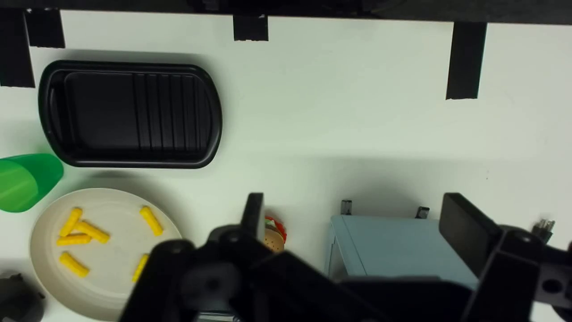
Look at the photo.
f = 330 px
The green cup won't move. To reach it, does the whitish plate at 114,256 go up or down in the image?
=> up
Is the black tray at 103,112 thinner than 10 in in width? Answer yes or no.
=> yes
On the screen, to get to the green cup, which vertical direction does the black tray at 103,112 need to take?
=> down
